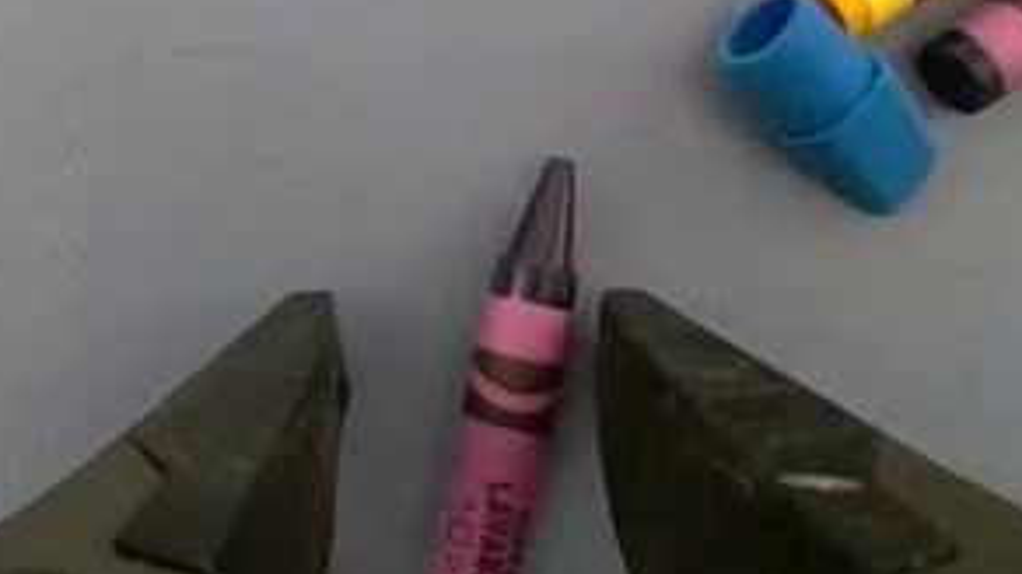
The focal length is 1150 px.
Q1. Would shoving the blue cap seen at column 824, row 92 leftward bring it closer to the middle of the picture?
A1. Yes.

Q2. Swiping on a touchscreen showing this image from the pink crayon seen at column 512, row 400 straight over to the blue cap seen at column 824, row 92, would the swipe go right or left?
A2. Right.

